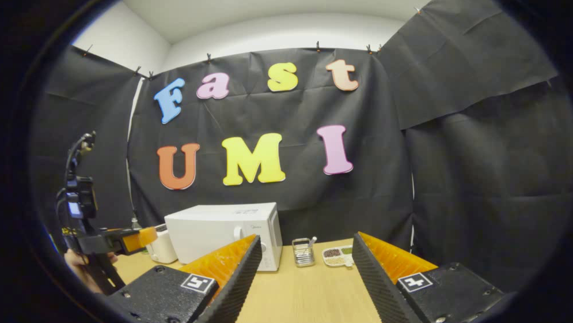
Can you estimate how far the surface at (241, 135) is from the surface at (368, 91) in centimeters? Digits only.
Answer: 85.2
How do the surface at (302, 68) and the surface at (401, 85) compare, which is closer to the camera?
Answer: surface at (401, 85)
Tell me the distance between the camera and the surface at (169, 135). Give it in centimeters. Digits only.
Answer: 99.7
Give me the range from the camera to the surface at (368, 91). Give it in centimeters. Digits only.
Answer: 102.2
what is distance of the surface at (276, 48) to the camera
Give it in centimeters. Digits only.
Answer: 110.0
